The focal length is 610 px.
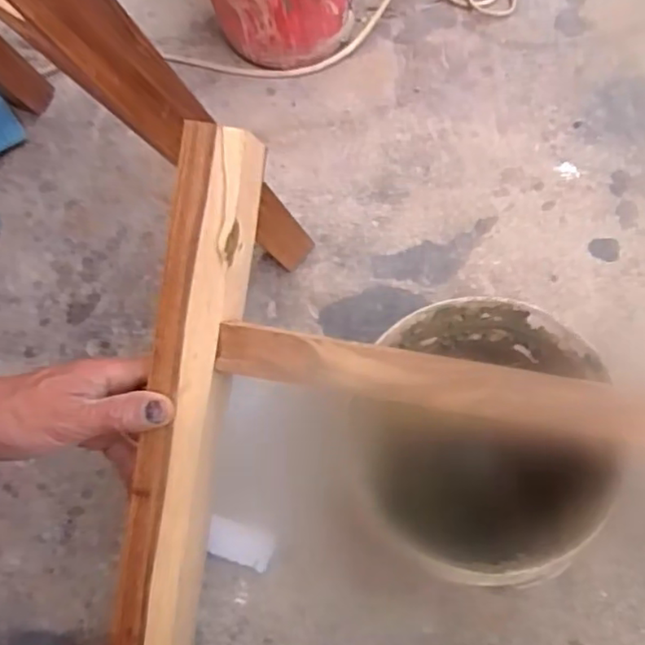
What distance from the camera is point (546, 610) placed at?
1.605 feet

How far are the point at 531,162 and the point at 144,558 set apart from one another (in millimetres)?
572

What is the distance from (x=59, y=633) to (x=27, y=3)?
0.478m

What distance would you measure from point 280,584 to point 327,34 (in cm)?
62.1

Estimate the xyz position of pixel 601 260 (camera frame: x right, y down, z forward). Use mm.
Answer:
(306, -68, 628)

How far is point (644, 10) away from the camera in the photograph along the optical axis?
79.7 centimetres

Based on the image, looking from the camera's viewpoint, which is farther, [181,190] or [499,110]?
[499,110]

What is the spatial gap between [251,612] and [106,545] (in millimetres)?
144

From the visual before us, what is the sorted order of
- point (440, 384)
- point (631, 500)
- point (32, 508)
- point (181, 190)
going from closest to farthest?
point (440, 384), point (181, 190), point (631, 500), point (32, 508)

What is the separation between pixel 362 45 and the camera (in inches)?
31.61

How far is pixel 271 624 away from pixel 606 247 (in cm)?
50.2

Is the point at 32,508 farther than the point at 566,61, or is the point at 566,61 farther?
the point at 566,61

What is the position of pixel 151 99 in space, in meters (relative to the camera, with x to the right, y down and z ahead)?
(-0.103, -0.138, 0.409)

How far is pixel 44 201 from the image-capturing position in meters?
0.761

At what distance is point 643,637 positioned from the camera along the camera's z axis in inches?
18.72

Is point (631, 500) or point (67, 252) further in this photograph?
point (67, 252)

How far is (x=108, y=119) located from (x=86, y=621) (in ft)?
1.859

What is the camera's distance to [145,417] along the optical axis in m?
0.389

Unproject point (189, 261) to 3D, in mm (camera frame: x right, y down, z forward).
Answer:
(-78, -37, 395)

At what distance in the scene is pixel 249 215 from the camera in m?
0.416

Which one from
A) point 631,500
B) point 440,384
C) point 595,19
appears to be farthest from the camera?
point 595,19

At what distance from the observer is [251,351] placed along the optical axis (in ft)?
1.273

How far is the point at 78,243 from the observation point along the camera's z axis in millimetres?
726
